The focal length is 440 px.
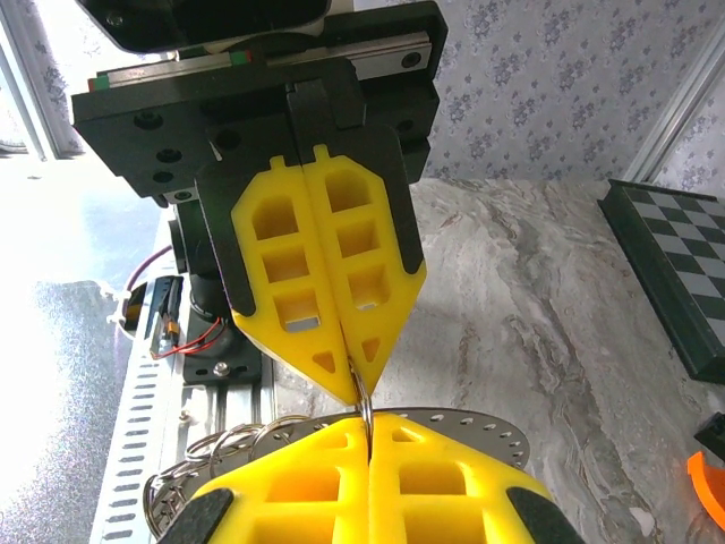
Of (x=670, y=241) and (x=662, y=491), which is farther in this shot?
(x=670, y=241)

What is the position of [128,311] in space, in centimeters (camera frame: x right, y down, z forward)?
(-24.0, 3.9, 44.8)

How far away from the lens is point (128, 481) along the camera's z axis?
33.4 centimetres

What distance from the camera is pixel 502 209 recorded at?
680 millimetres

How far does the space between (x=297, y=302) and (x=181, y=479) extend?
0.07m

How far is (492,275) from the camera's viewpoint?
22.10 inches

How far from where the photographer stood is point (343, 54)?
0.407 ft

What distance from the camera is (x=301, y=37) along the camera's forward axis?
0.396 feet

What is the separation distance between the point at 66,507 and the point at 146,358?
13.1cm

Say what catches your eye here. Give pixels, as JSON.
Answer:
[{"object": "keyring", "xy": [476, 428]}]

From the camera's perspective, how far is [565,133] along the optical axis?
0.78 meters

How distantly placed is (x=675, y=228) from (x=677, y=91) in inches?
11.85

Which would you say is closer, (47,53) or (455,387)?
(455,387)

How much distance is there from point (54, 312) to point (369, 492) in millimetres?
482

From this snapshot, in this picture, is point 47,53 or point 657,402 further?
point 47,53

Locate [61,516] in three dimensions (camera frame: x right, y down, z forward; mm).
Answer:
(-215, 173, 312)

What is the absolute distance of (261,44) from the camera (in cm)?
12.0

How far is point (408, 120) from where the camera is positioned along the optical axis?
14.8 cm
